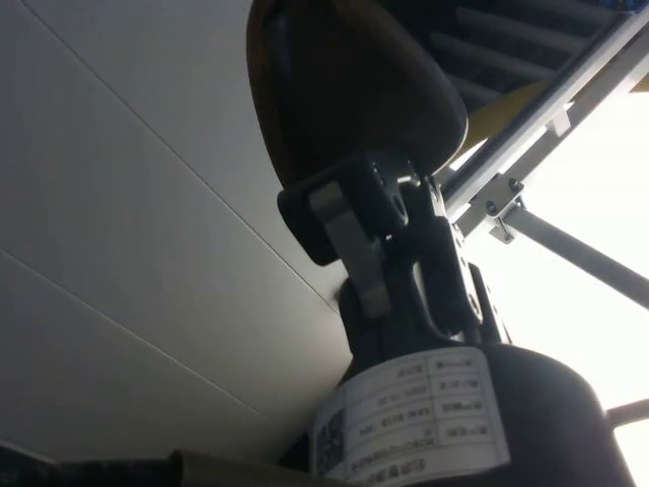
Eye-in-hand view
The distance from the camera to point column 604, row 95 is 181 cm.
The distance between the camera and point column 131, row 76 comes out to 123 cm.
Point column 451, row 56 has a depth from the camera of 243 cm.
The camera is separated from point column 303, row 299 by 173 cm.
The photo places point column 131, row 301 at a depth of 147 cm.
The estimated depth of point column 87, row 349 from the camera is 147 cm.
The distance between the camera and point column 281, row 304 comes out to 170 cm.
